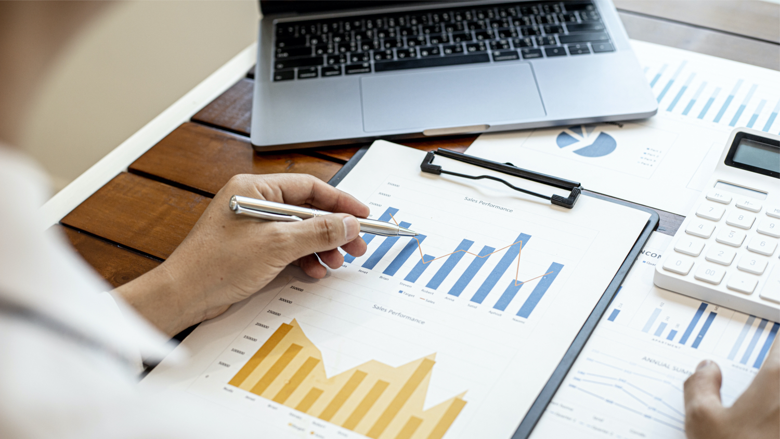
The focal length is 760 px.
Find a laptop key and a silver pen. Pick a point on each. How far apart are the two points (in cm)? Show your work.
Laptop key: pixel (430, 62), depth ~ 62.2 cm
Silver pen: pixel (307, 214), depth ~ 48.4 cm
Offset across the image ~ 15.3 cm
Depth offset = 62.2 - 48.4 = 13.8 cm
Distance = sqrt(offset across the image**2 + depth offset**2) = sqrt(15.3**2 + 13.8**2) = 20.6 cm
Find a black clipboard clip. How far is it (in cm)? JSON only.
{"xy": [505, 170], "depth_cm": 54.7}
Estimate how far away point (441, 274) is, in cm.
48.5
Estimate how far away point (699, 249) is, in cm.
46.8
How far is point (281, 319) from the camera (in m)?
0.469
